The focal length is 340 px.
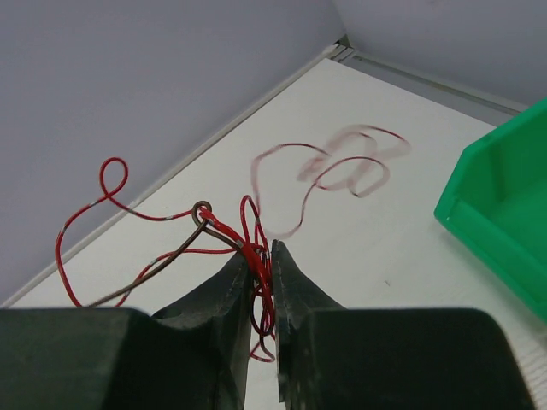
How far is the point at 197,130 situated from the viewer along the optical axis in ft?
2.25

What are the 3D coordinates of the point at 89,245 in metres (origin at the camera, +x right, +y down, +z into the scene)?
(-0.368, 0.076, 0.664)

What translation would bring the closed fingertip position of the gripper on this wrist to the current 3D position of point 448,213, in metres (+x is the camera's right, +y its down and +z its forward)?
(0.149, -0.014, 0.129)

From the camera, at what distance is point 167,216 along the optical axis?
578 mm

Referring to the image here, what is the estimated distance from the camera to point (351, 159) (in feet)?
1.43

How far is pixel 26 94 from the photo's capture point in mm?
544

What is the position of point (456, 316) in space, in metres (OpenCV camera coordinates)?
(0.018, 0.011, 0.034)

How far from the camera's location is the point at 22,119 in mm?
561

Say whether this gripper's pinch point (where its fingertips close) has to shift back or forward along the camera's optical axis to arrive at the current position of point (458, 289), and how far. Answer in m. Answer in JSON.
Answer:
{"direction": "forward", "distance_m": 0.125}

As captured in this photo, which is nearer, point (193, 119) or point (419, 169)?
point (419, 169)

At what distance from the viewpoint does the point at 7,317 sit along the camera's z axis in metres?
0.03

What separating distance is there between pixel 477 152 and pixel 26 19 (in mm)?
621

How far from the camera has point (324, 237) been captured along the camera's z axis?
0.38 meters

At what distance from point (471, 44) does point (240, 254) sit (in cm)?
43.5

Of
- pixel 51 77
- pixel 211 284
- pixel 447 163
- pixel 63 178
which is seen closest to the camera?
pixel 211 284

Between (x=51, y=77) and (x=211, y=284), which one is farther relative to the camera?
(x=51, y=77)

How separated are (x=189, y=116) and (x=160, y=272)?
32.3cm

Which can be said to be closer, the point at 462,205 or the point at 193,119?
the point at 462,205

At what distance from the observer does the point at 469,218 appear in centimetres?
26.2

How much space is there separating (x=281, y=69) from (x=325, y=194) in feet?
1.22

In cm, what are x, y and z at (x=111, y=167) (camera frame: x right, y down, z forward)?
(-32.3, -7.8, 66.3)

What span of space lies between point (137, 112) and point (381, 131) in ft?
1.45

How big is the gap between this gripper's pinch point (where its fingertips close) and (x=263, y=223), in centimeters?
29.5

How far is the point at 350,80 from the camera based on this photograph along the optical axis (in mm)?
554

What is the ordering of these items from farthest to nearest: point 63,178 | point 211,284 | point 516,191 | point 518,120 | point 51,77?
point 63,178, point 51,77, point 516,191, point 518,120, point 211,284

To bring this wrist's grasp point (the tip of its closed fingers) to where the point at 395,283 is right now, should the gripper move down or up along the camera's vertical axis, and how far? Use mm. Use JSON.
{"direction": "down", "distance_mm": 49}

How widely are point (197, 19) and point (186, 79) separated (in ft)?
0.34
